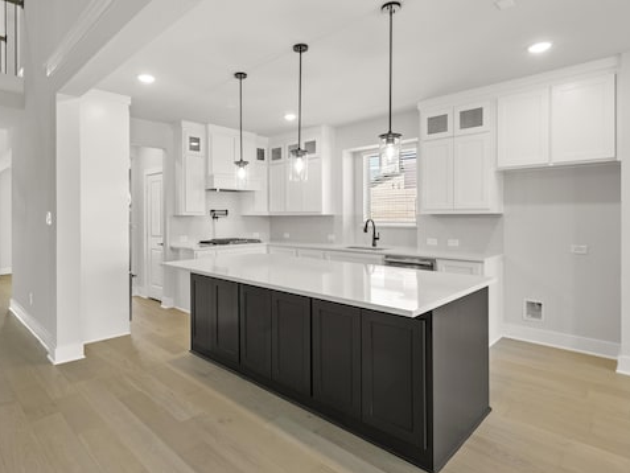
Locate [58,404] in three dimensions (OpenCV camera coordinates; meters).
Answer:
(-1.83, 1.20, 2.56)

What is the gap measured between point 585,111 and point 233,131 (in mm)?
4275

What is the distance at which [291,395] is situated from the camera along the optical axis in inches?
108

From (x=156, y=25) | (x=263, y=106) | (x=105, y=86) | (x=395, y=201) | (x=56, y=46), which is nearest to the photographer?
(x=156, y=25)

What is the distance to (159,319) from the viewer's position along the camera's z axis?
4.76m

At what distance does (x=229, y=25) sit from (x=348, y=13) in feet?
2.76

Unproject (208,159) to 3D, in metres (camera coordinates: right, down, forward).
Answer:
(-1.60, -1.15, 5.36)

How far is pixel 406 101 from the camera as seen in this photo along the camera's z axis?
4.54m

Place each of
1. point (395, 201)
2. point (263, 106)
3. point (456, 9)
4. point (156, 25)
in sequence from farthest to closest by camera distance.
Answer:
point (395, 201) → point (263, 106) → point (456, 9) → point (156, 25)

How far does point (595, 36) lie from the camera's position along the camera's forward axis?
306 centimetres

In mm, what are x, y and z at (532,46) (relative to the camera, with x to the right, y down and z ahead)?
(1764, -1557, 3179)

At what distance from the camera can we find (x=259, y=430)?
94.1 inches

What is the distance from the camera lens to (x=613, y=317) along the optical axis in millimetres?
3908

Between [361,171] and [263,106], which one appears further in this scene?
[361,171]

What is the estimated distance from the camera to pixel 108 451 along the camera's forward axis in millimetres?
2095

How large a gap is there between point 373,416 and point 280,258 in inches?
75.3

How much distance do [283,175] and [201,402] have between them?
13.2ft

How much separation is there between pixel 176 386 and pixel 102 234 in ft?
6.46

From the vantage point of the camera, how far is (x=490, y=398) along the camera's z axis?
2977mm

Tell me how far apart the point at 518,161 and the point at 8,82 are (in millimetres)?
5636

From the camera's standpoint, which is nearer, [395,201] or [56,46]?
[56,46]

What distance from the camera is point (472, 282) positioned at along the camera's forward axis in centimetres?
261

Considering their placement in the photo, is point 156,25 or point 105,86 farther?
point 105,86
